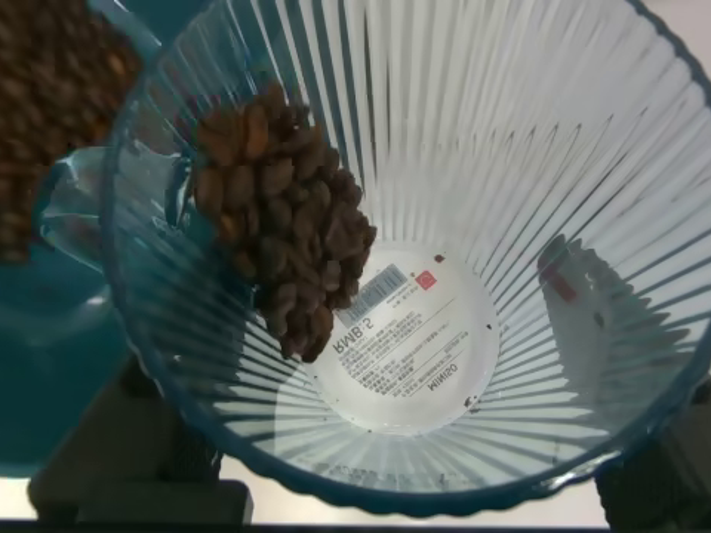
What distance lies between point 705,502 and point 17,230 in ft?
0.805

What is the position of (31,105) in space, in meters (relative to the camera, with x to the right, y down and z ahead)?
(-0.133, -0.066, 0.198)

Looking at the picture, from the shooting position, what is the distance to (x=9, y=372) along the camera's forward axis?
19.2 cm

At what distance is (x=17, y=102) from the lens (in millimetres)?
195

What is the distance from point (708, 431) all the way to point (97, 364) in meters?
0.222

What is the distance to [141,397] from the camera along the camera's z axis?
0.260ft

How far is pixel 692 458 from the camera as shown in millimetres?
68

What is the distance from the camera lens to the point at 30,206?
0.206 meters

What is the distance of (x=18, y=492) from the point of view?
0.233 meters

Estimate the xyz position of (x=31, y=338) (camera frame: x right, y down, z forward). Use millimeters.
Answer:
(-144, 32, 213)

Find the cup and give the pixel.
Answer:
(585, 222)

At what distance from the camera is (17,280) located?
215 mm

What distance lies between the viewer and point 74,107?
20.9cm
